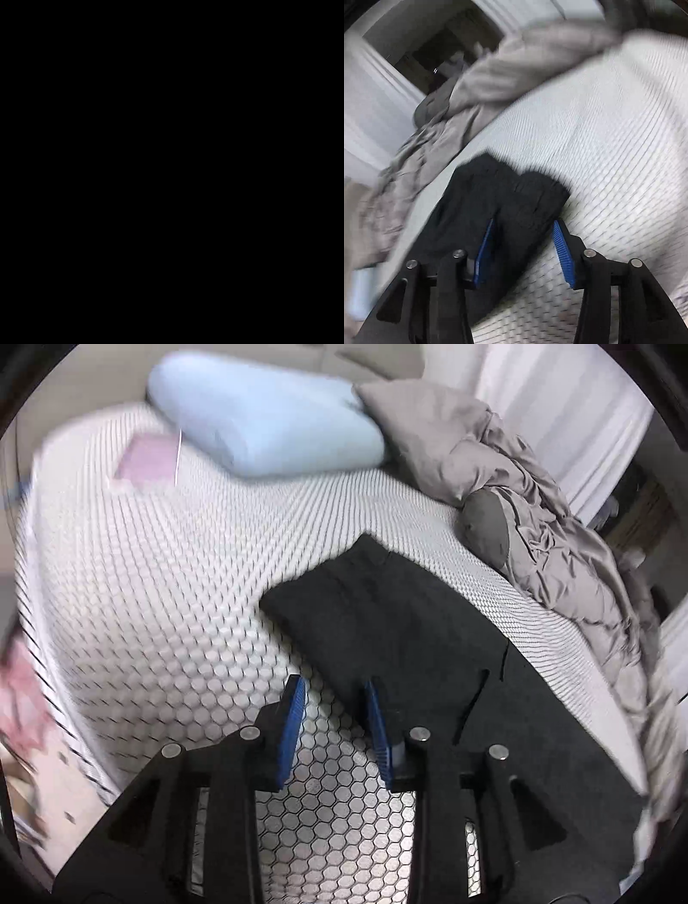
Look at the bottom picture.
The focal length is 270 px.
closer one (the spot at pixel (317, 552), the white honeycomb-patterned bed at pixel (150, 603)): The white honeycomb-patterned bed at pixel (150, 603)
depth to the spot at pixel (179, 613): 6.9 in
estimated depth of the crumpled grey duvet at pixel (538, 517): 23.1 in
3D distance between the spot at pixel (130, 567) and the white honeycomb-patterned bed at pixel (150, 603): 1.9 in
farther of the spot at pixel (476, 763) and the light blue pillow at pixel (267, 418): The light blue pillow at pixel (267, 418)
